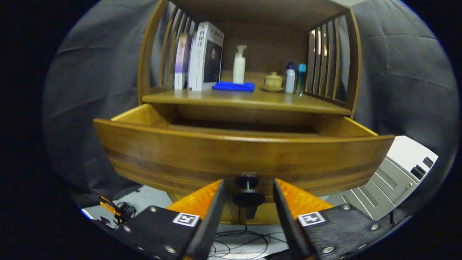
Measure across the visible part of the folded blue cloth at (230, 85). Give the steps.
True size ~ 14.3 cm
Edges: (213, 85), (254, 87)
Size in the image = sqrt((254 - 213)**2 + (87 - 85)**2) = 41 px
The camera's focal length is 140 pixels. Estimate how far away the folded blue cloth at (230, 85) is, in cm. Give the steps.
Distance = focal length * true size / size in the image = 140 * 14.3 / 41 = 48.8 cm
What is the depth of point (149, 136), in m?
0.15
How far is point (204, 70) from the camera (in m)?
0.42
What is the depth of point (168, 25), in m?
0.30
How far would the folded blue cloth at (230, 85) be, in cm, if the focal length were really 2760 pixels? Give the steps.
Distance = focal length * true size / size in the image = 2760 * 14.3 / 41 = 962.6 cm
